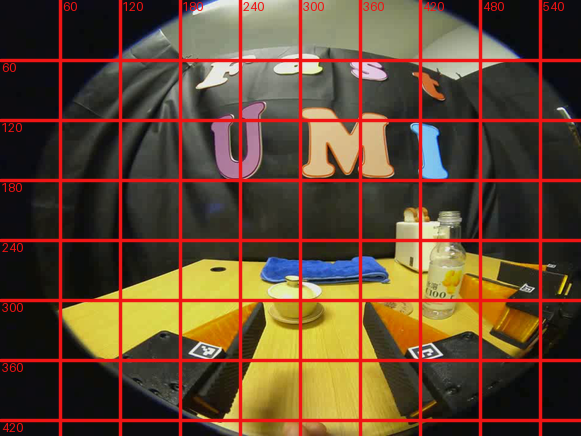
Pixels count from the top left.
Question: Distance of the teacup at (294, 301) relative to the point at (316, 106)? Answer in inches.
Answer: about 28.7 in

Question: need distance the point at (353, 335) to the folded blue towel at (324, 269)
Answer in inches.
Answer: about 9.8 in

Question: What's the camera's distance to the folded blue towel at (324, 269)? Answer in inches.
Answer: about 18.1 in

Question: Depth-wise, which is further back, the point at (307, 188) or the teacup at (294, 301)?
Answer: the point at (307, 188)

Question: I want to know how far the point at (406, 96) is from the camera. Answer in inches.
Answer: about 23.2 in

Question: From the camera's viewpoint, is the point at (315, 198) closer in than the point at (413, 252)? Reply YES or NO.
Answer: NO

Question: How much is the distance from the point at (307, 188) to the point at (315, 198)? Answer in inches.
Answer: about 2.0 in

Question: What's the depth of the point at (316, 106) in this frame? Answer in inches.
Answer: about 24.6 in

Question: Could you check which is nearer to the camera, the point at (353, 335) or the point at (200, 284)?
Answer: the point at (353, 335)

